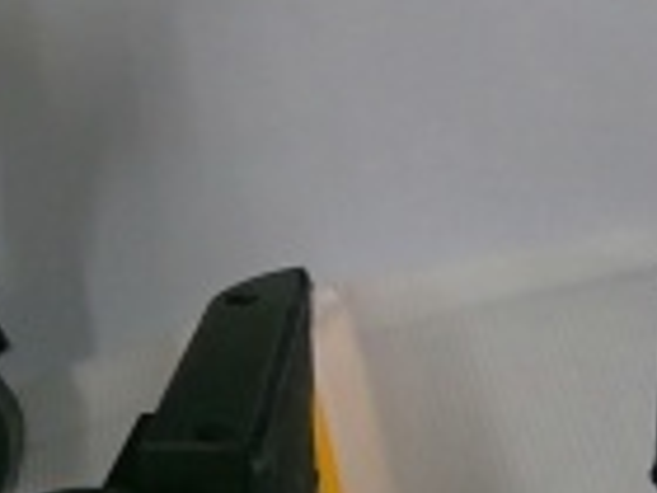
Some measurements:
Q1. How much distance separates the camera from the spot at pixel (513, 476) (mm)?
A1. 151 millimetres

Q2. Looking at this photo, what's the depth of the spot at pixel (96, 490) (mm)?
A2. 71 millimetres

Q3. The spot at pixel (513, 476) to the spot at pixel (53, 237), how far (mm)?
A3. 101 millimetres

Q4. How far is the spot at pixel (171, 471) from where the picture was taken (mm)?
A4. 70 millimetres

